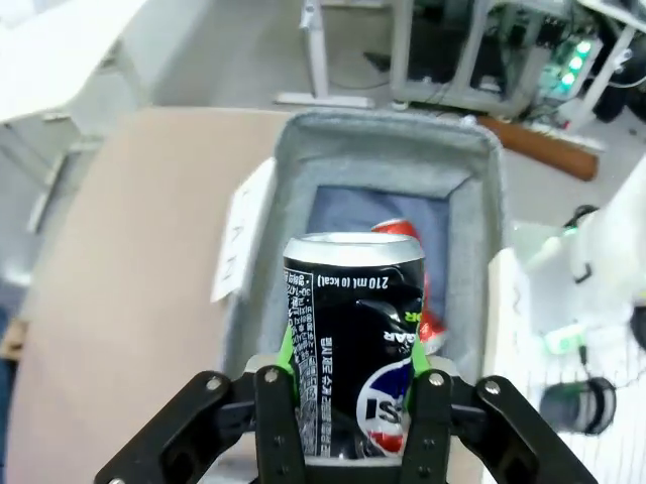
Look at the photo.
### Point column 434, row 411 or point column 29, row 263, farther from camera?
point column 29, row 263

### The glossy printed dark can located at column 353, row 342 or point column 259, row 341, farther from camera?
point column 259, row 341

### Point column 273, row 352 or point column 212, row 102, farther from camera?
point column 212, row 102

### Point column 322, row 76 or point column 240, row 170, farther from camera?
point column 322, row 76

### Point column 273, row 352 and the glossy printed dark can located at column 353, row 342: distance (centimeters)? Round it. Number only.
26

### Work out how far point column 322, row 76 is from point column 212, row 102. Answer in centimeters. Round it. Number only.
55

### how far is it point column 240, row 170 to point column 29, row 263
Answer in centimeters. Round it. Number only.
160

